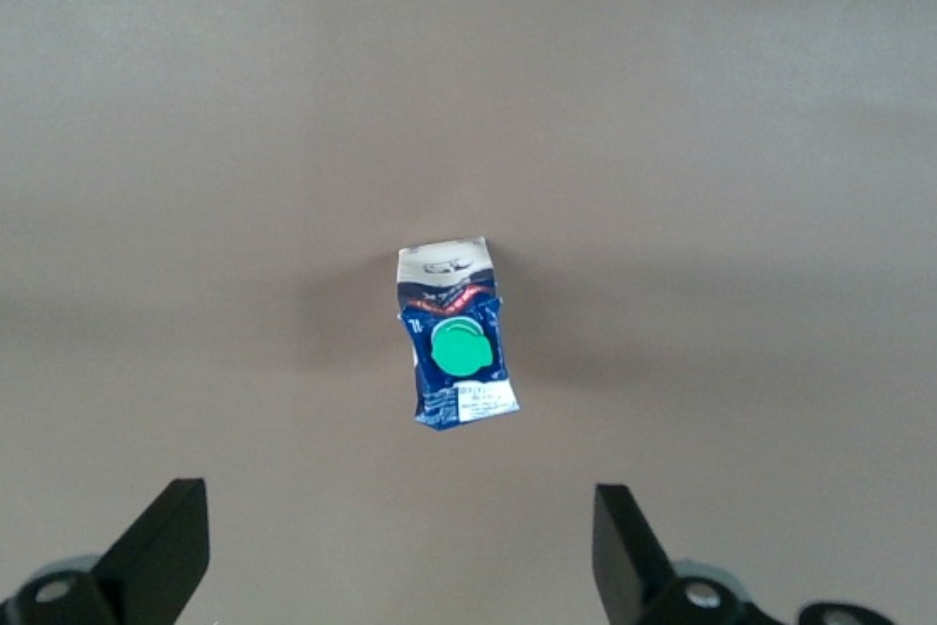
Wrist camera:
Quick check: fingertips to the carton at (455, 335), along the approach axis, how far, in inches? 8.5
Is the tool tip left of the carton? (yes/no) Yes.
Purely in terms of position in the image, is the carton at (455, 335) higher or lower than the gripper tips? Higher.
